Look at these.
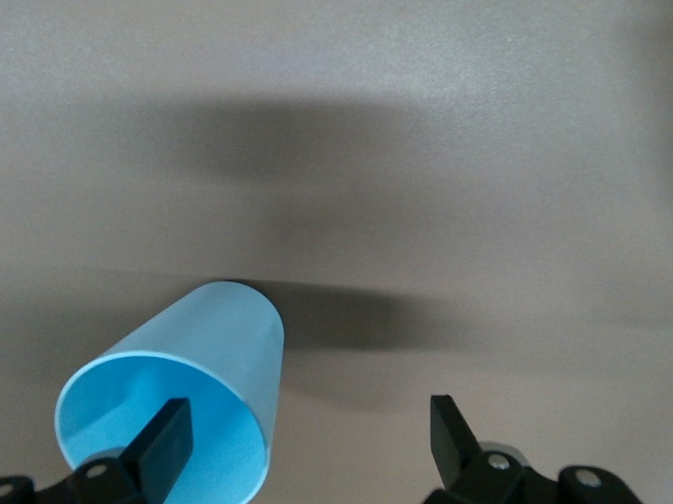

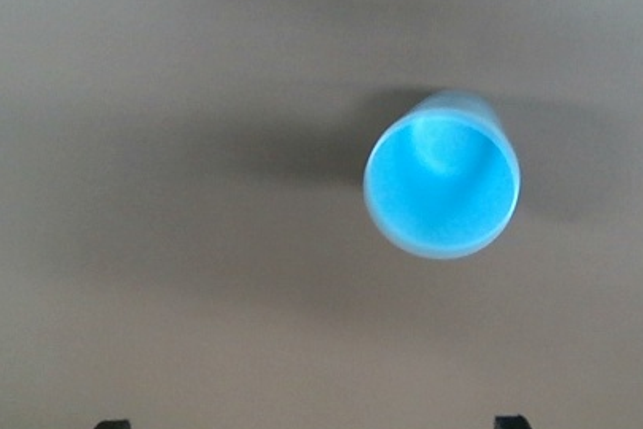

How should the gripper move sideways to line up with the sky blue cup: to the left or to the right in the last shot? right
